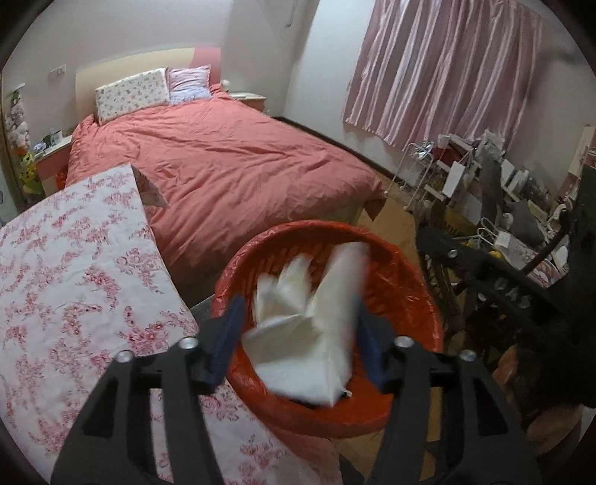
Q: I need to know: is the orange bin at (406, 284) over 0.1 meters from the camera?
A: yes
Q: I need to know: is point (225, 331) over 0.05 meters from the camera?
A: yes
Q: I need to know: is point (237, 176) over 0.4 meters from the camera?
A: yes
Q: I need to know: is point (253, 121) over 0.62 meters from the camera?
A: yes
Q: I need to know: is point (323, 83) over 0.93 meters from the camera?
A: yes
Q: I need to know: is point (142, 240) over 0.55 meters from the camera?
A: no
